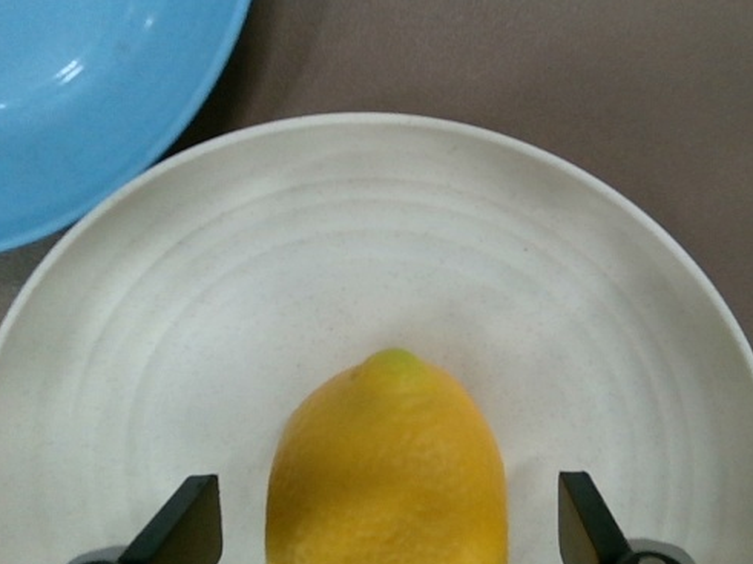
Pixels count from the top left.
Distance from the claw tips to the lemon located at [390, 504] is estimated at 3.6 centimeters.
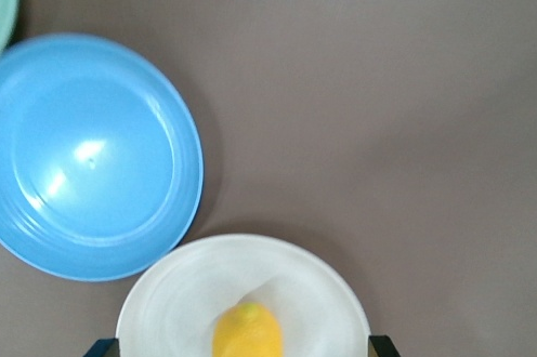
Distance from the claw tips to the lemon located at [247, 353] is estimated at 17.5 centimeters.
